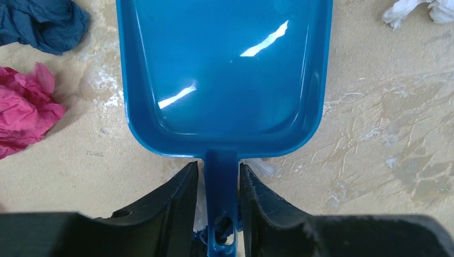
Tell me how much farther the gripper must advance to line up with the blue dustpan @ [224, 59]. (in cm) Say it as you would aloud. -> Five centimetres.
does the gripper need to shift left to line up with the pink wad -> Yes.
